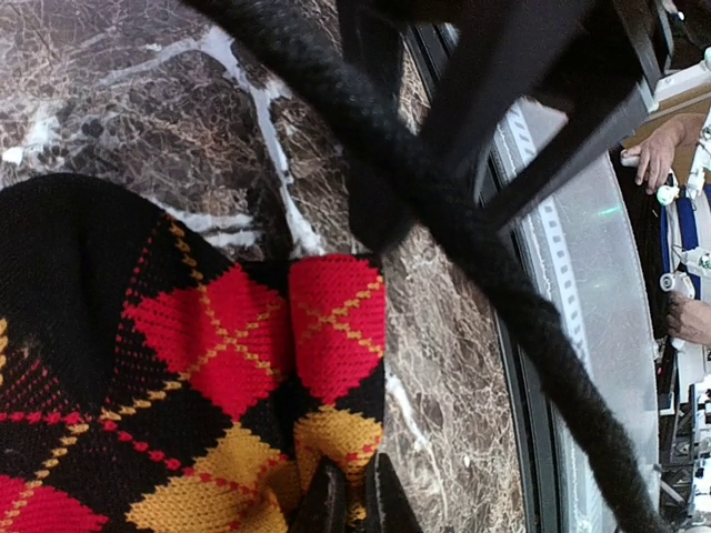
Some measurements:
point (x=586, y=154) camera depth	9 cm
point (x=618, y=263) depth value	37 cm
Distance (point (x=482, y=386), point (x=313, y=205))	11 cm
